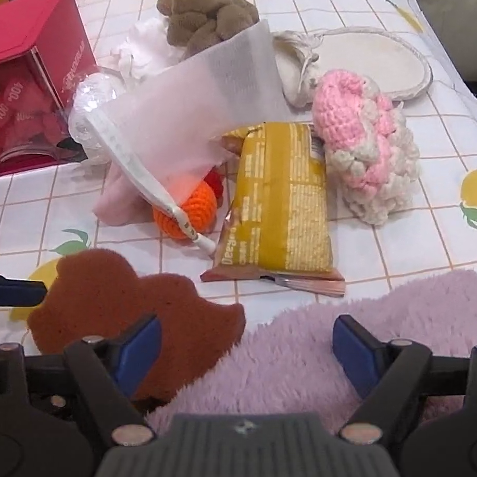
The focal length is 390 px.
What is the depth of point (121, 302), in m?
0.201
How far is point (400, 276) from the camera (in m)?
0.244
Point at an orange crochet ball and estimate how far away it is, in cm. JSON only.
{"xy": [191, 208], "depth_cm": 23.7}
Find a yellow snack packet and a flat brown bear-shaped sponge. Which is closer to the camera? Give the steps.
Yellow snack packet: pixel (280, 202), depth: about 22.9 cm
Flat brown bear-shaped sponge: pixel (98, 295), depth: about 20.3 cm
Depths: 20.3 < 22.9
Answer: flat brown bear-shaped sponge
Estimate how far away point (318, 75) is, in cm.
30.5
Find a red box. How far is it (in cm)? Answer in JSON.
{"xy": [9, 29], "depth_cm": 22.8}
